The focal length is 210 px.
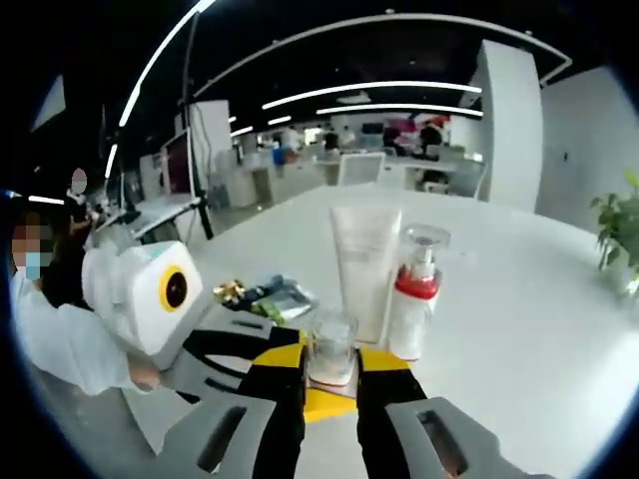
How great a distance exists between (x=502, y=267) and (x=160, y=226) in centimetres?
91.6

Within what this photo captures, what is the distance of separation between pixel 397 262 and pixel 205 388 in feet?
0.57

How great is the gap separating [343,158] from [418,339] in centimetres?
165.4

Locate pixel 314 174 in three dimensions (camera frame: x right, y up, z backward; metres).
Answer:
(-0.232, 0.934, -2.491)

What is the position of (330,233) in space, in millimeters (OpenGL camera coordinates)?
(-5, 46, -570)

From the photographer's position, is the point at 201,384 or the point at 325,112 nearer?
the point at 201,384

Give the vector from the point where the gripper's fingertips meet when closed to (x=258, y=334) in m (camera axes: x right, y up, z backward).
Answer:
(-0.068, -0.009, -0.017)

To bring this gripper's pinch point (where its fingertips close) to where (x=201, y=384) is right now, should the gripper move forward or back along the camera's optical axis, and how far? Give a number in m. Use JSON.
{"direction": "back", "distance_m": 0.034}

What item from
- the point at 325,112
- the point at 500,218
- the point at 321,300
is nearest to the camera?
the point at 321,300

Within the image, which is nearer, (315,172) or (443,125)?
(315,172)

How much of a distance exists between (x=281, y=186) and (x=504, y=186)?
2870 millimetres

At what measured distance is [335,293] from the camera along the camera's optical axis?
0.35 metres

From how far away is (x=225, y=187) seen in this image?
3.21m

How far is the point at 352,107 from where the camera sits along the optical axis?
11.175 ft

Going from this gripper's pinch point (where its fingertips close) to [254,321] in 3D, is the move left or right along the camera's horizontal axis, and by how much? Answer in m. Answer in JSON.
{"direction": "left", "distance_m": 0.075}

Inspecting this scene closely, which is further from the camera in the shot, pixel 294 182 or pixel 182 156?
pixel 294 182

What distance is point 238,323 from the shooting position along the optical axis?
0.15m

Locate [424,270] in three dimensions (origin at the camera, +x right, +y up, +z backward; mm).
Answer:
(72, -17, -156)

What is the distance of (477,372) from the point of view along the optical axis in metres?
0.18

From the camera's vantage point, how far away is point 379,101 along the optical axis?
3.25m

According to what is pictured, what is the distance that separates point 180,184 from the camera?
579 millimetres

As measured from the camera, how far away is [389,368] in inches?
3.07

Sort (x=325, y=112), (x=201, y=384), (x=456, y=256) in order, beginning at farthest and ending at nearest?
(x=325, y=112)
(x=456, y=256)
(x=201, y=384)

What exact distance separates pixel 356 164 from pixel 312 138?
7.954 ft

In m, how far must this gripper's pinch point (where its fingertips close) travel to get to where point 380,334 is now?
0.10

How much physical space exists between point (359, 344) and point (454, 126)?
4540 mm

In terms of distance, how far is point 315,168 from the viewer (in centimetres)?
246.2
